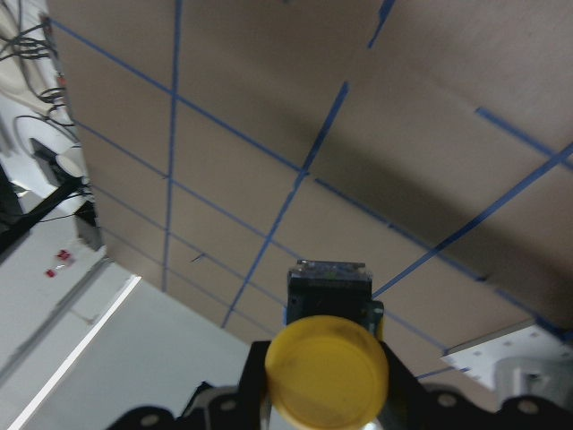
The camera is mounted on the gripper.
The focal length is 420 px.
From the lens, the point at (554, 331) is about 66 cm away.
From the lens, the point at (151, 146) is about 80 cm away.
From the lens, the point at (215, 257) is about 105 cm away.
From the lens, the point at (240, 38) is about 52 cm away.
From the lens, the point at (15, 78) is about 98 cm away.
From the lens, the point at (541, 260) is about 56 cm away.
